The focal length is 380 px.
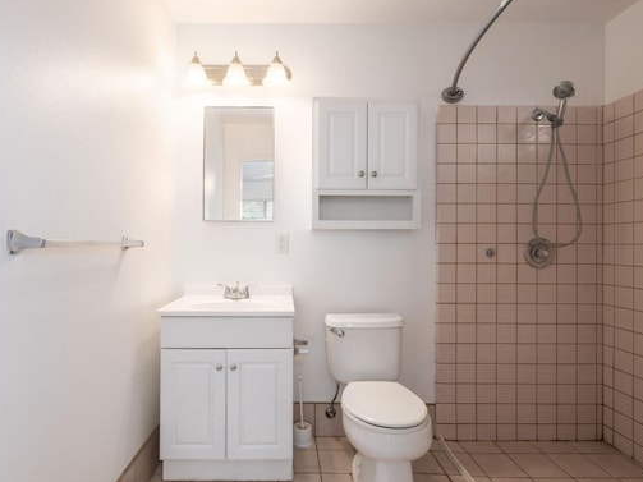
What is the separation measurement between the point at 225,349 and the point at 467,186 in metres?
1.61

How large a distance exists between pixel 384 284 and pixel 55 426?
1683mm

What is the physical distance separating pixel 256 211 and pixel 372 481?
1452 mm

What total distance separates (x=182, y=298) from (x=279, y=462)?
99cm

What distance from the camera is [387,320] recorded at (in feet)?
6.64

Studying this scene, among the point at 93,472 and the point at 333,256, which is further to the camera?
the point at 333,256

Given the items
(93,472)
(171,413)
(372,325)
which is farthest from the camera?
(372,325)

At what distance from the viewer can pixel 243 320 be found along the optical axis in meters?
1.72

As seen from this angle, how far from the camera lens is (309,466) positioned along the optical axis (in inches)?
74.1

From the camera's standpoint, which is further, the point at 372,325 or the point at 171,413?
the point at 372,325

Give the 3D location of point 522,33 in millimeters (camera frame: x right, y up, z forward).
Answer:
(1167, 1212, 2321)

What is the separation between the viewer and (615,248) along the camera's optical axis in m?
2.19

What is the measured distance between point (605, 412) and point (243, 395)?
2.04m

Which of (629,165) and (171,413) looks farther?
(629,165)

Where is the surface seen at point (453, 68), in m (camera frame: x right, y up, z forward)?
(0.76, 1.01, 2.29)

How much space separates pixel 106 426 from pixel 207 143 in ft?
5.00

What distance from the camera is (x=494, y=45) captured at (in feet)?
7.58

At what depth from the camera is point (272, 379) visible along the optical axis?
172 cm

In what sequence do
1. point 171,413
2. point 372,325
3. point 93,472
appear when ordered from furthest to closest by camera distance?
point 372,325
point 171,413
point 93,472

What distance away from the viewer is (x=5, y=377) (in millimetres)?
866

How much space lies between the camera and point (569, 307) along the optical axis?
226 centimetres

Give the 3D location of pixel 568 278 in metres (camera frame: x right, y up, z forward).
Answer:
(1.40, -0.21, 2.26)

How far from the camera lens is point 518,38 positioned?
2.32 metres
